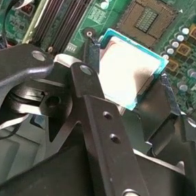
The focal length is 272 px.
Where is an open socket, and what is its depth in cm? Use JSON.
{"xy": [149, 12], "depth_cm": 23.8}
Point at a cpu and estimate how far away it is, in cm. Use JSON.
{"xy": [128, 73], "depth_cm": 14.8}
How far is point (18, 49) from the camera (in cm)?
10.3
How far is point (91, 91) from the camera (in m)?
0.100
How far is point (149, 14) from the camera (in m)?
0.239
